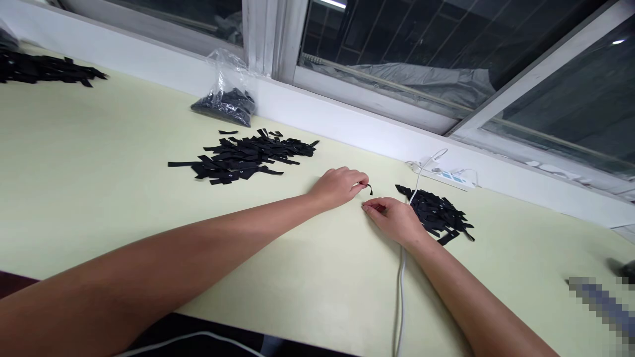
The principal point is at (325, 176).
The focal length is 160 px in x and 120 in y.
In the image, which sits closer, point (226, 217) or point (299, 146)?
point (226, 217)

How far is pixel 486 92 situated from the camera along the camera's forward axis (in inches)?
24.50

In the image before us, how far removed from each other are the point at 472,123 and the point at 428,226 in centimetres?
49.7

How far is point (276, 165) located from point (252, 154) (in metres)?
0.063

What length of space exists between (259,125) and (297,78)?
273mm

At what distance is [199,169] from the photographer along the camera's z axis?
311 millimetres

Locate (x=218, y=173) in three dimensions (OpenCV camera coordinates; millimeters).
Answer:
(-212, -8, 314)

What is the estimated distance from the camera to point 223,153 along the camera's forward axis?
34.8 cm

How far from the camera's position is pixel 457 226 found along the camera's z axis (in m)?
0.395

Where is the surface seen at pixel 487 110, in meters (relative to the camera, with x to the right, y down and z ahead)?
(0.498, -0.271, 0.492)

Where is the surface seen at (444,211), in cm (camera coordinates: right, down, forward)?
(28.9, 11.2, 38.9)

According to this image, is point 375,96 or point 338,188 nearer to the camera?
point 338,188

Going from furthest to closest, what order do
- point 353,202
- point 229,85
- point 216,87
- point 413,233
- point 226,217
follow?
point 229,85, point 216,87, point 353,202, point 413,233, point 226,217

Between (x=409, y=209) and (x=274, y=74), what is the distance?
70.1cm

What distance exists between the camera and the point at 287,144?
1.482 ft

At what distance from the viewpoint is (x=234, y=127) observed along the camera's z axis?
46.5cm

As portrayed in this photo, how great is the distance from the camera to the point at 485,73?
0.588 meters

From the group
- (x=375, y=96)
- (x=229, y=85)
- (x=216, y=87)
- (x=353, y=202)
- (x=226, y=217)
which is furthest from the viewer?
(x=375, y=96)

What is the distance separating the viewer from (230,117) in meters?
0.467

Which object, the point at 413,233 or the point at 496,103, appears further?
the point at 496,103

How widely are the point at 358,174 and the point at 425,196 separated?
247 mm

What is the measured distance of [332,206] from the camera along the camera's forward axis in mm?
278

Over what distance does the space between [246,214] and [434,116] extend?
0.707 m
